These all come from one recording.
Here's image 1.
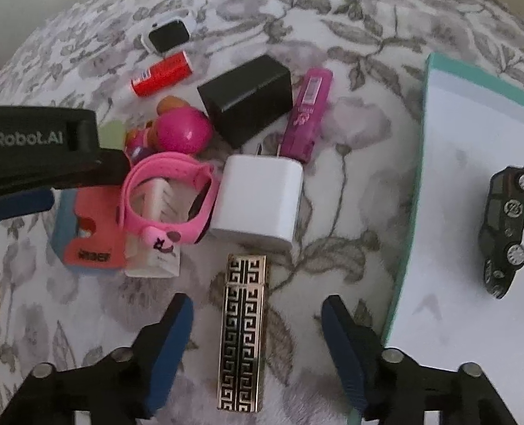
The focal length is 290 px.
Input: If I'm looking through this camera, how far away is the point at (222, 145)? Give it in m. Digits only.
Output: 0.188
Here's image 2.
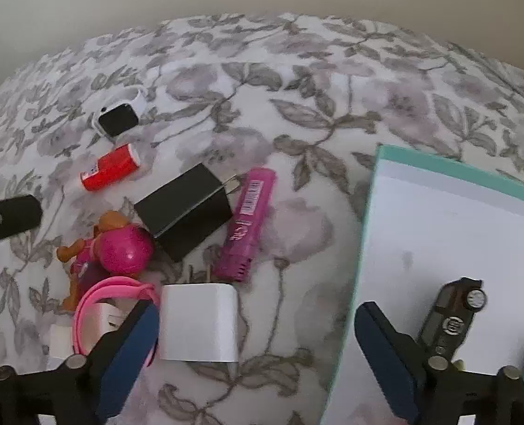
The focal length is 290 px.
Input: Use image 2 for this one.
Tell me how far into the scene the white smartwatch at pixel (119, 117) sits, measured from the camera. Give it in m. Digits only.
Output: 0.243
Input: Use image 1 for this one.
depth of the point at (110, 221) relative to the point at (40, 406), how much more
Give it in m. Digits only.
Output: 0.084
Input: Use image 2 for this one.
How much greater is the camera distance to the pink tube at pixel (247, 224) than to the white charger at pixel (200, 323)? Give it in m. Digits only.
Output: 0.043
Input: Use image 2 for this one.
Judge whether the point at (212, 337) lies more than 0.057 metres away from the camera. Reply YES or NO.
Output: YES.
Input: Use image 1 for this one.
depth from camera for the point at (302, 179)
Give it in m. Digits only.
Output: 0.163
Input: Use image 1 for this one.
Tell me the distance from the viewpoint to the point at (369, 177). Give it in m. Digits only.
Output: 0.161
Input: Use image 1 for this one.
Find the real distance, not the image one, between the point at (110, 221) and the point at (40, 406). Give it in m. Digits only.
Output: 0.097
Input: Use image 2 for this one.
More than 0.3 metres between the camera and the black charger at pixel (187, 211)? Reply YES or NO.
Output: NO.
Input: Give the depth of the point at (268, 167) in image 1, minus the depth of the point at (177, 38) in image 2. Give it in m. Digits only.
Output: -0.206
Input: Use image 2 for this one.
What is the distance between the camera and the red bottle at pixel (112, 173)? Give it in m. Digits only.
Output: 0.214
